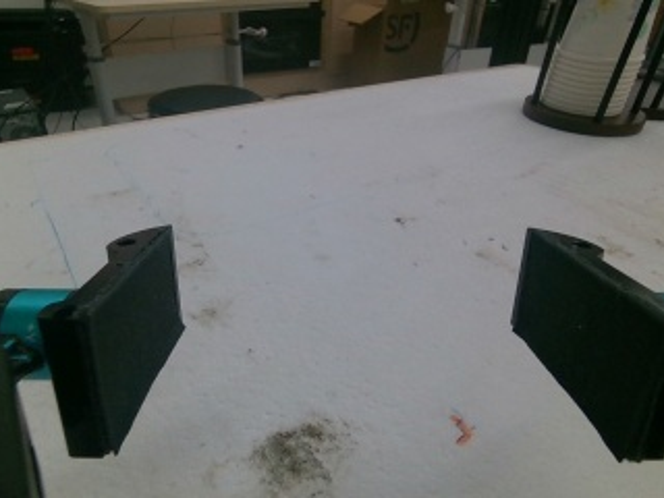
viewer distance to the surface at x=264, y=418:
15 centimetres
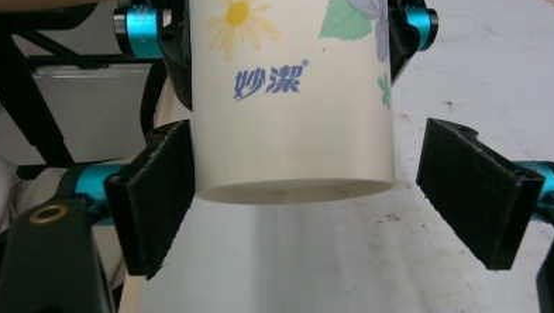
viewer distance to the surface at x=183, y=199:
9 centimetres
